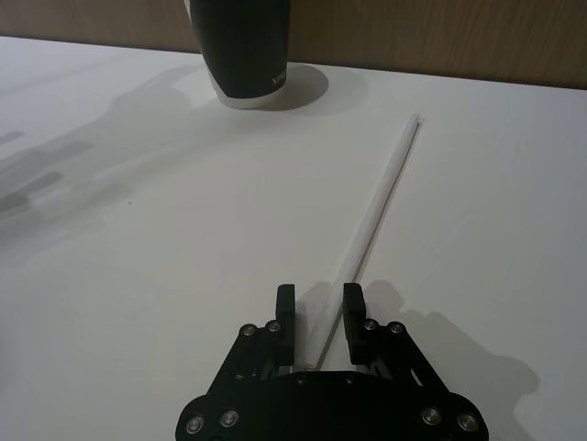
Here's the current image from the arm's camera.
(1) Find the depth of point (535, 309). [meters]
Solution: It's about 0.178 meters away.
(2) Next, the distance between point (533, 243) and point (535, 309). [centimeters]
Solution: About 4.6 centimeters apart.
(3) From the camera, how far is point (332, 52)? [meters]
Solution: It's roughly 0.360 meters from the lens.
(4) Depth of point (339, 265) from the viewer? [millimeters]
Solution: Roughly 199 millimeters from the viewpoint.
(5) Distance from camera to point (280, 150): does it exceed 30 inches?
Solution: no
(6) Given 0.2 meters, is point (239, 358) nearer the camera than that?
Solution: yes
